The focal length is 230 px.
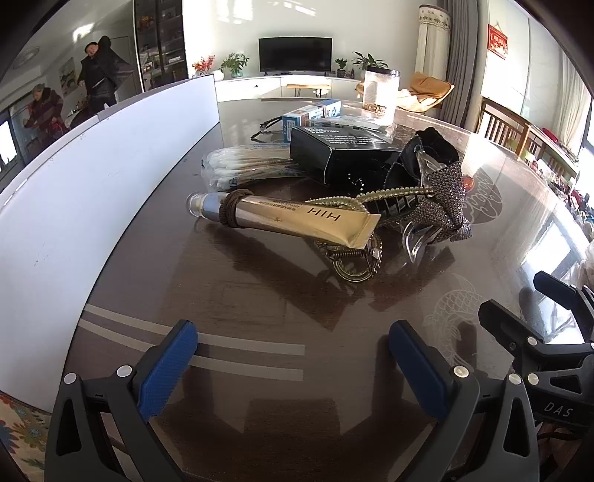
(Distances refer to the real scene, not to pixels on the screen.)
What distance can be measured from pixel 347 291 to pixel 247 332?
51 mm

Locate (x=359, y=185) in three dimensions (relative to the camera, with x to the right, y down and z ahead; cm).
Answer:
(4.8, -5.0, 15.0)

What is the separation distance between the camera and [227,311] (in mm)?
103

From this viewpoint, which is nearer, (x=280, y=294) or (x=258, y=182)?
(x=280, y=294)

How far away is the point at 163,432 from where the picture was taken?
0.063 m

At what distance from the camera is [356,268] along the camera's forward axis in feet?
0.387

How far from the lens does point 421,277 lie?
0.372 ft

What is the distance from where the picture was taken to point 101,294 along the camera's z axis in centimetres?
10.5

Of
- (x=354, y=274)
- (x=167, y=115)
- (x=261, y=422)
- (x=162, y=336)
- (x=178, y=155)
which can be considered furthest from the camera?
(x=178, y=155)

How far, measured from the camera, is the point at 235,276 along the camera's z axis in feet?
0.380

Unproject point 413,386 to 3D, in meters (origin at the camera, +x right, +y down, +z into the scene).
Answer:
(0.046, 0.049, 0.068)

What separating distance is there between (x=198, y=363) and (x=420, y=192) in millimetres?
133

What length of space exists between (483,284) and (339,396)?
4.54 inches

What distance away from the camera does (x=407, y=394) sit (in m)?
0.074

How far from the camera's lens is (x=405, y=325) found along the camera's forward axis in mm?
85

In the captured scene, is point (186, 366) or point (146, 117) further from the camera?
point (146, 117)

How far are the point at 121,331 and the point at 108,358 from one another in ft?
0.057

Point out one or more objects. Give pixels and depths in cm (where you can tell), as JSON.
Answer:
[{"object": "tall white board", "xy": [93, 193]}, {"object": "gold tube", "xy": [293, 219], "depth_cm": 9.9}, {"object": "brown hair band", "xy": [232, 208]}, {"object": "black box", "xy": [342, 148], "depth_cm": 13.8}]
